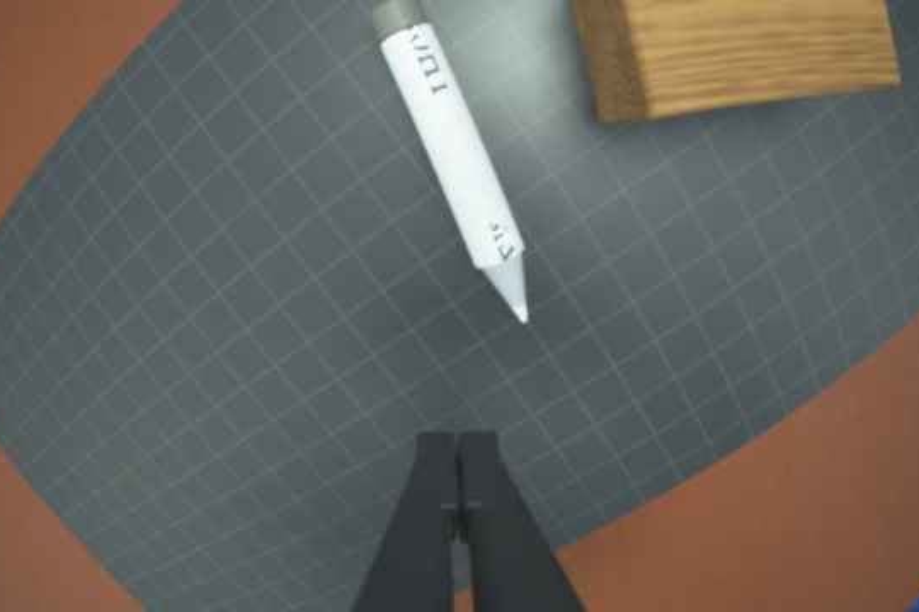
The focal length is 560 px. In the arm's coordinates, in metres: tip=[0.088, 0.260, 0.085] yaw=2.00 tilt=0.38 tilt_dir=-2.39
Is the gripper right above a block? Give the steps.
Block: at (729, 51)
Spot straight below the gripper: (462, 369)
Error right in the picture: about 0.058 m
Error up in the picture: about 0.097 m
Picture right, in the arm's axes = (cos(yaw), sin(yaw)) = (cos(2.00), sin(2.00)) = (-0.416, 0.909)
Picture up, in the arm's axes = (-sin(yaw), cos(yaw)) = (-0.909, -0.416)
Move = error right * picture right + error up * picture up = 0.058 * (-0.416, 0.909) + 0.097 * (-0.909, -0.416) = (-0.112, 0.012) m
Goal = tip + move = (0.088, 0.260) + (-0.112, 0.012) = (-0.024, 0.272) m
Length of the move = sqrt((-0.112)^2 + 0.012^2) = 0.113 m
Lined up (within 0.02 m)? 0.113 >= 0.02, so no
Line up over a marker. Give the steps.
Marker: at (453, 145)
Spot straight below the gripper: (462, 369)
Error right in the picture: about -0.003 m
Error up in the picture: about 0.072 m
Picture right, in the arm's axes = (cos(yaw), sin(yaw)) = (cos(2.00), sin(2.00)) = (-0.416, 0.909)
Picture up, in the arm's axes = (-sin(yaw), cos(yaw)) = (-0.909, -0.416)
Move = error right * picture right + error up * picture up = -0.003 * (-0.416, 0.909) + 0.072 * (-0.909, -0.416) = (-0.064, -0.033) m
Goal = tip + move = (0.088, 0.260) + (-0.064, -0.033) = (0.024, 0.227) m
Length of the move = sqrt((-0.064)^2 + (-0.033)^2) = 0.072 m
Lined up before the move (within 0.02 m)? 0.072 >= 0.02, so no
